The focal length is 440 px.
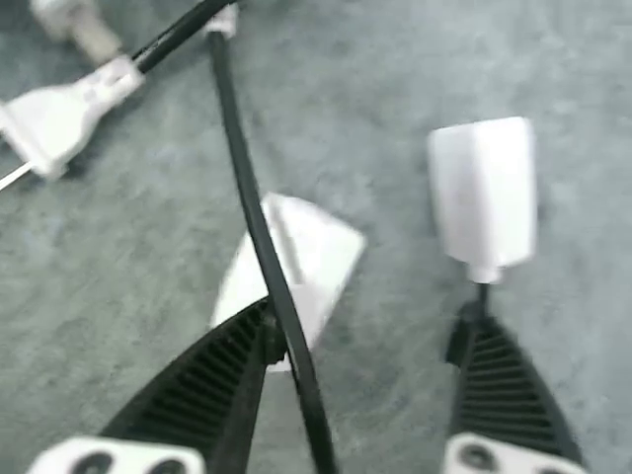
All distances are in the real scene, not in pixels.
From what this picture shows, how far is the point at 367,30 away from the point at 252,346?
0.375 feet

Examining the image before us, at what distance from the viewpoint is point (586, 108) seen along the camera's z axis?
18.4cm

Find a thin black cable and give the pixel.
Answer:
(253, 212)

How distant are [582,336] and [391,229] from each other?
10.2cm

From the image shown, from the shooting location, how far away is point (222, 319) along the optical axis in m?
0.149

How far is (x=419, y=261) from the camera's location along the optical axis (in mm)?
169

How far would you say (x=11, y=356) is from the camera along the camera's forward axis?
0.136 m

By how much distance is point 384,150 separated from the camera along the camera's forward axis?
0.530 feet

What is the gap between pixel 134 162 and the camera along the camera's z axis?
14.0cm

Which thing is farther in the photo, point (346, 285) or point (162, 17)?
point (346, 285)

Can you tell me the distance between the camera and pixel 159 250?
145 mm

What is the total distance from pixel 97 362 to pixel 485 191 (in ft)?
0.445

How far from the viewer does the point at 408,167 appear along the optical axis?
0.165m

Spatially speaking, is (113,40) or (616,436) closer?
(113,40)

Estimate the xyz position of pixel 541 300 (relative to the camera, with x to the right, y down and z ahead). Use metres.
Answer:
(0.090, 0.026, 0.186)

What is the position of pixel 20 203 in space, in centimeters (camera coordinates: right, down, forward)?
(-9.1, -1.0, 13.3)

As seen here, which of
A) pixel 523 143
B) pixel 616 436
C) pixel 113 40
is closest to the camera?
pixel 113 40

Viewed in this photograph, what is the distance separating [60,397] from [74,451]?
3.32 inches
